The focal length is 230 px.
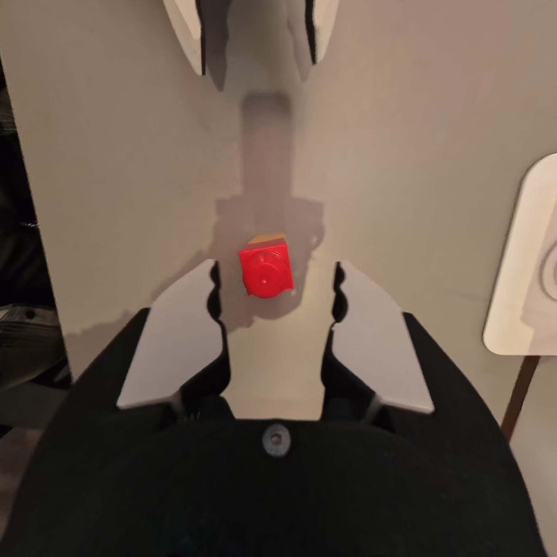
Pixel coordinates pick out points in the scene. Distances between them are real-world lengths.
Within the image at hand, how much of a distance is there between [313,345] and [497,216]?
9.77 inches

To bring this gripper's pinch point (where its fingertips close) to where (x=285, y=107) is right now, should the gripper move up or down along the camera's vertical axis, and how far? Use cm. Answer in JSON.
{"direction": "up", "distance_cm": 15.7}

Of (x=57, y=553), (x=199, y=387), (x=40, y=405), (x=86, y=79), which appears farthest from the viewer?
(x=40, y=405)

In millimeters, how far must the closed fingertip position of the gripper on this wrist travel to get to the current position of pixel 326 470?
109

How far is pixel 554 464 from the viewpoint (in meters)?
0.338

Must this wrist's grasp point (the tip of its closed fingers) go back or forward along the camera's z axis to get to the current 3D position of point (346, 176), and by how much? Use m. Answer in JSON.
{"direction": "forward", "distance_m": 0.099}

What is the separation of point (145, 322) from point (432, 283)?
11.61 inches

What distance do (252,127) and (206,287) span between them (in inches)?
7.96

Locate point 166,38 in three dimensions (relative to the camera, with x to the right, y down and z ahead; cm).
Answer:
(-10.2, -21.9, 21.3)

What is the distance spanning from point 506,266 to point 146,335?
1.156ft

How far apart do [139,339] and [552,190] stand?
38.2 cm

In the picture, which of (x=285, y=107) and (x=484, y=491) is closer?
(x=484, y=491)

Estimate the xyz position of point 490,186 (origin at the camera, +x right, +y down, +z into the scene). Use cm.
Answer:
(22.1, -9.6, 24.3)

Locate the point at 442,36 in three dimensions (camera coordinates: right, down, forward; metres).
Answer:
(0.148, -0.218, 0.211)

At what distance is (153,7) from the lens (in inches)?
8.17

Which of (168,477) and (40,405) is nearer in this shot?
(168,477)

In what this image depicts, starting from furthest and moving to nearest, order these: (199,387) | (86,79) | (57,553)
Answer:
(86,79) > (199,387) > (57,553)

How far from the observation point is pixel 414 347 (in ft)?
0.247

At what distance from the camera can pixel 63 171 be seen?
0.243m

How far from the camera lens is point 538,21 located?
207 mm

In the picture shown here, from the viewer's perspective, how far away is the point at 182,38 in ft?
0.458

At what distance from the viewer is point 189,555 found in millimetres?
36

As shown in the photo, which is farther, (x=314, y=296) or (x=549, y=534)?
(x=549, y=534)

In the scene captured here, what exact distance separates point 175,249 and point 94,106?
0.503 ft

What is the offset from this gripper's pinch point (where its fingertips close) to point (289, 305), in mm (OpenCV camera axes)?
(13, 42, 137)

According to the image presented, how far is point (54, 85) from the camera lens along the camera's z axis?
224 millimetres

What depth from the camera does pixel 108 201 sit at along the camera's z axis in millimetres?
251
